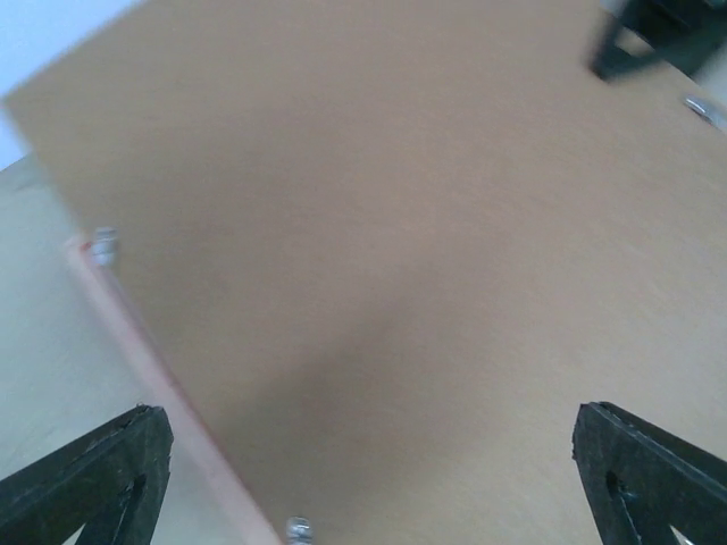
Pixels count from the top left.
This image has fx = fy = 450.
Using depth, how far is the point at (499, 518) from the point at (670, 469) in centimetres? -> 18.1 centimetres
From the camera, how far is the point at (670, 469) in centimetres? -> 6.5 centimetres
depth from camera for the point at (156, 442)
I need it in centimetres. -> 9.0 centimetres
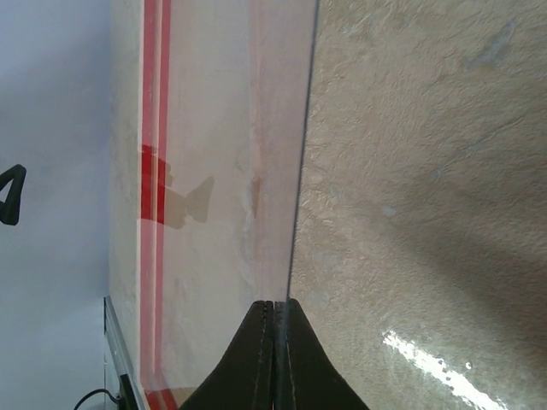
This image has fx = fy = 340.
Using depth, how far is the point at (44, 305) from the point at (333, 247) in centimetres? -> 71.1 centimetres
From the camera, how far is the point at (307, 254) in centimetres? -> 14.5 centimetres
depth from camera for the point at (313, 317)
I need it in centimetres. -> 14.3 centimetres
